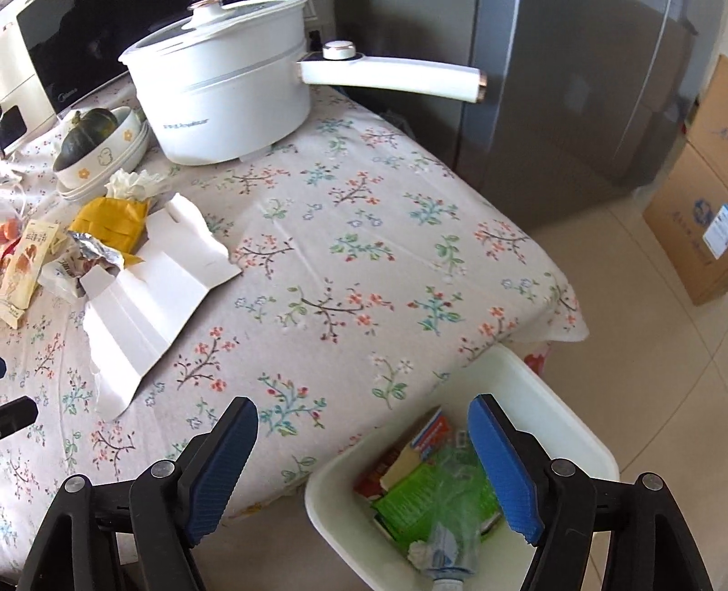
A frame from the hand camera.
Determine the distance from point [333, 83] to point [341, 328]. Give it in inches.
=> ~10.9 inches
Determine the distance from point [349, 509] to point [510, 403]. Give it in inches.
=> ~8.4 inches
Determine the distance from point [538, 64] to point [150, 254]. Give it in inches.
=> ~20.4 inches
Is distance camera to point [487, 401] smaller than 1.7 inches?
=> no
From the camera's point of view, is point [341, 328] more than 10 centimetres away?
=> yes
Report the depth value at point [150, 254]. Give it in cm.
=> ~28.0 centimetres
